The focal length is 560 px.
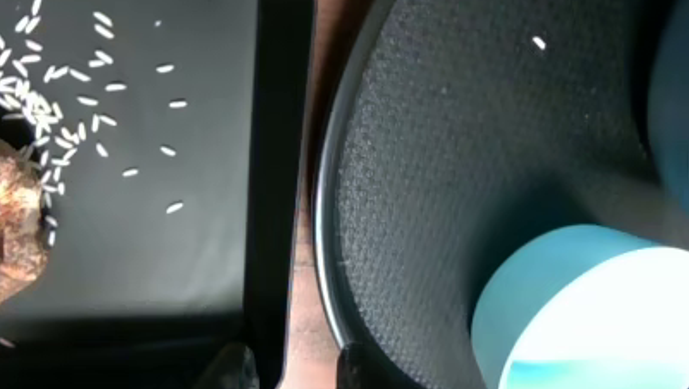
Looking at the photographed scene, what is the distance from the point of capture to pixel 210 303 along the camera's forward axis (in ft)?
0.802

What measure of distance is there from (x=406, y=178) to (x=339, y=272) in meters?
0.051

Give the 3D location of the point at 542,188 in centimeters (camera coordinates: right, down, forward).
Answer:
(9.3, -0.3, 27.5)

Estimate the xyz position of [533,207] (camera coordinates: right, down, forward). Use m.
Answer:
(0.090, 0.006, 0.278)

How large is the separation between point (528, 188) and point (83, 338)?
21.2cm

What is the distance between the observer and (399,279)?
270 mm

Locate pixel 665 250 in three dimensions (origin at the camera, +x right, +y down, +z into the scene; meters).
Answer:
(0.137, 0.024, 0.251)

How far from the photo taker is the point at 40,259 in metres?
0.187

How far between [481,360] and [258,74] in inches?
7.03

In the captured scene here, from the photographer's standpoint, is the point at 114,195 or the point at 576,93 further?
the point at 576,93

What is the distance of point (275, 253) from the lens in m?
0.225

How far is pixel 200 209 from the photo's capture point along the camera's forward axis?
0.222 m

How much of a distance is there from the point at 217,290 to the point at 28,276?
0.259 feet

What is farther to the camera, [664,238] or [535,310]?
[664,238]

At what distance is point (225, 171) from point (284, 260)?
1.66 inches

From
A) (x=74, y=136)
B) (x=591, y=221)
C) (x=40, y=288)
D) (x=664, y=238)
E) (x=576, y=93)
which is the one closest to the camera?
(x=74, y=136)

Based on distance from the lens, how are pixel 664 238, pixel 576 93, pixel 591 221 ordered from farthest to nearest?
pixel 664 238
pixel 591 221
pixel 576 93

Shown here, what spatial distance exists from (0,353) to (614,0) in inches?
11.68

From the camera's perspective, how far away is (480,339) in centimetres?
28.3

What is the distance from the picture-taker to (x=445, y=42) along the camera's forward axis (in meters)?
0.224

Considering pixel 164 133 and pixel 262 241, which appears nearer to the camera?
pixel 164 133

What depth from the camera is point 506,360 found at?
251 mm

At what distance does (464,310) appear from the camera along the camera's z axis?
0.293 m
